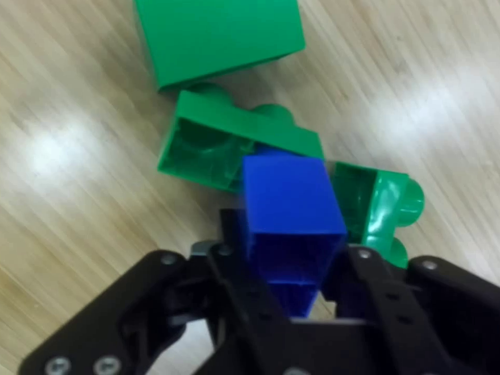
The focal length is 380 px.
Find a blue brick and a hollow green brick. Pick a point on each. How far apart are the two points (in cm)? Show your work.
Blue brick: pixel (296, 195), depth ~ 13.2 cm
Hollow green brick: pixel (233, 123), depth ~ 14.6 cm
Difference in the image plane ~ 3.4 cm
Depth difference = 14.6 - 13.2 = 1.4 cm
Distance = sqrt(difference in the image plane**2 + depth difference**2) = sqrt(3.4**2 + 1.4**2) = 3.7 cm
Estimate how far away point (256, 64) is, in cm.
17.0
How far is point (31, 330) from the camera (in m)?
0.194
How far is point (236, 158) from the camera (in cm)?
15.3
